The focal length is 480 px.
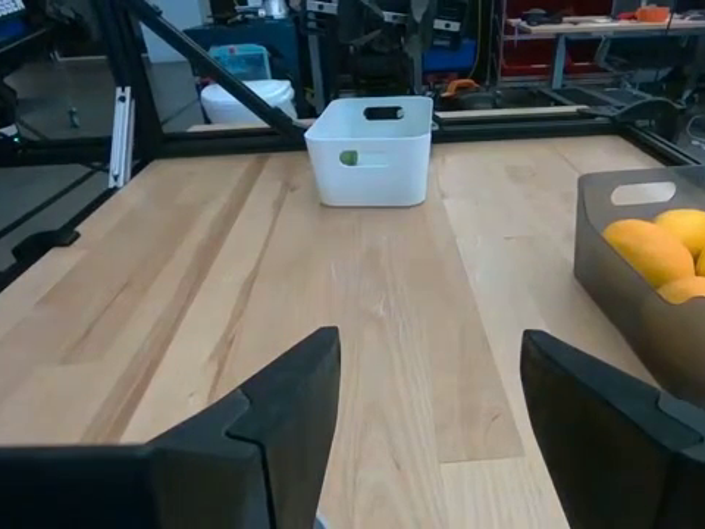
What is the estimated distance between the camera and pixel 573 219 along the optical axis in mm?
487

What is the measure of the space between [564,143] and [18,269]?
0.712 m

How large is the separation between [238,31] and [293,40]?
30.2 centimetres

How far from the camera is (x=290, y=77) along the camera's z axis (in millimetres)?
2867

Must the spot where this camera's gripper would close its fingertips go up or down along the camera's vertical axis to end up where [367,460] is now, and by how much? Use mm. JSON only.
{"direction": "down", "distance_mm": 91}

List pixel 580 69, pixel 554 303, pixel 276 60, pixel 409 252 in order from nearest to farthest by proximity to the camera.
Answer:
pixel 554 303 → pixel 409 252 → pixel 276 60 → pixel 580 69

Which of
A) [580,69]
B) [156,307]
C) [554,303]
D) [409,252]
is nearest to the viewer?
[554,303]

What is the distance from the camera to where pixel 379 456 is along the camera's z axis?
266 millimetres

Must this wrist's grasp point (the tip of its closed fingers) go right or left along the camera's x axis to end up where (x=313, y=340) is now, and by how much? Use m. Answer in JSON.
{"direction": "left", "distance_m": 0.027}

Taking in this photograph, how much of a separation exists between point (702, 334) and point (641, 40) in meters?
4.005

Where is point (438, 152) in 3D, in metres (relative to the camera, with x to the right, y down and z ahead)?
(0.129, -0.168, 0.702)

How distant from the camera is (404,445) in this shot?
10.64 inches

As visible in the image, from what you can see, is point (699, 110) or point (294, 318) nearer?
point (294, 318)

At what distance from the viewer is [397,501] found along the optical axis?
0.796 feet

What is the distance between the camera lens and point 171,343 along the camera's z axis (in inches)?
14.53

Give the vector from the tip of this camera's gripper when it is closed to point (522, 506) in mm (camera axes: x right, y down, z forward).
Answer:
(67, 103, 125)

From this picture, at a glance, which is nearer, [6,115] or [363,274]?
[363,274]

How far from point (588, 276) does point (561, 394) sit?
329 mm

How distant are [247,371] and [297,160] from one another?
0.443 metres

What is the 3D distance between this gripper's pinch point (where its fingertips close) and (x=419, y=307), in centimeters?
27.4

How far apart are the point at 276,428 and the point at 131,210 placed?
1.964ft

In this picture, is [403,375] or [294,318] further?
[294,318]

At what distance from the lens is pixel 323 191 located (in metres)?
0.539

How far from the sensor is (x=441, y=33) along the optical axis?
54.3cm

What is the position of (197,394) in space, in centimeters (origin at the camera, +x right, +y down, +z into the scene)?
(-10.1, 8.6, 32.0)

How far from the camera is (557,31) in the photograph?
119.96 inches

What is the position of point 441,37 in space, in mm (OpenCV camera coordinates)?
(104, -263, 544)
